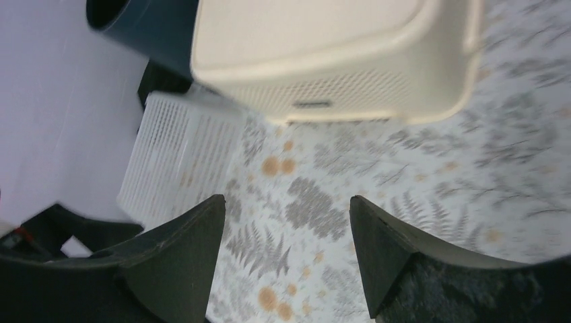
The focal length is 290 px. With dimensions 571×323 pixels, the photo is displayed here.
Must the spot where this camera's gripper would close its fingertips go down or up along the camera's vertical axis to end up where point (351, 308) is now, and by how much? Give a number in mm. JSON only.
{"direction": "down", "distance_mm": 195}

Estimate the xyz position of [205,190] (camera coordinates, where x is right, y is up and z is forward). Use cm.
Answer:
(-17.5, -5.5, 61.8)

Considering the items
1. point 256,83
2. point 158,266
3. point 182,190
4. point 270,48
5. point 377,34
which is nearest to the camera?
point 158,266

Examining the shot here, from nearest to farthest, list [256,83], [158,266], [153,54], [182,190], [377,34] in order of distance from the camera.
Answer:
[158,266], [377,34], [256,83], [153,54], [182,190]

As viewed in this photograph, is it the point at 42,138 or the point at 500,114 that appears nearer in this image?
the point at 500,114

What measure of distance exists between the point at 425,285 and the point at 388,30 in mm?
245

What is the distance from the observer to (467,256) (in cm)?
7.4

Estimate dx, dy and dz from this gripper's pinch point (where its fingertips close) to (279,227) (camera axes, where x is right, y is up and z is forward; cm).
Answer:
(-1.5, -9.5, 37.4)

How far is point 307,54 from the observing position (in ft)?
0.994

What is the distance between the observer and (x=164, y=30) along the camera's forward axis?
465 mm

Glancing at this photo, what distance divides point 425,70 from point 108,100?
27.80 inches

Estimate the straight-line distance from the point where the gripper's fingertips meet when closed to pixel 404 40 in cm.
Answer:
19.1

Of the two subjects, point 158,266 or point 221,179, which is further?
point 221,179

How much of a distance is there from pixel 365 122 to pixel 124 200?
25.00 inches

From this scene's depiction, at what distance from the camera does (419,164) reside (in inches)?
15.95

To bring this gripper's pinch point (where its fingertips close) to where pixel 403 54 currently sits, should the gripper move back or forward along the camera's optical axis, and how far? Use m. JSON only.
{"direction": "forward", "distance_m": 0.115}

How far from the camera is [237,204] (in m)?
0.590

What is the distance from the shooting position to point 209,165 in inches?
23.49

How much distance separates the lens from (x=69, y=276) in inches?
1.80

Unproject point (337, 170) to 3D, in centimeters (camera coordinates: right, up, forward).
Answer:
(8.0, -0.9, 47.7)

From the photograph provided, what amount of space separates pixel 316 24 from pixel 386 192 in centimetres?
25.2

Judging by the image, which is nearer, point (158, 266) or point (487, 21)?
point (158, 266)

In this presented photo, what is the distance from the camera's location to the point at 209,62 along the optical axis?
395 millimetres

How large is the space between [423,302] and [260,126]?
537 mm

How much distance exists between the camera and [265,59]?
0.336 m

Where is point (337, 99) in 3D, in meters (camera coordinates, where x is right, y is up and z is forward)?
(0.063, 0.085, 0.376)

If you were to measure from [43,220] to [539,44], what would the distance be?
2.114 ft
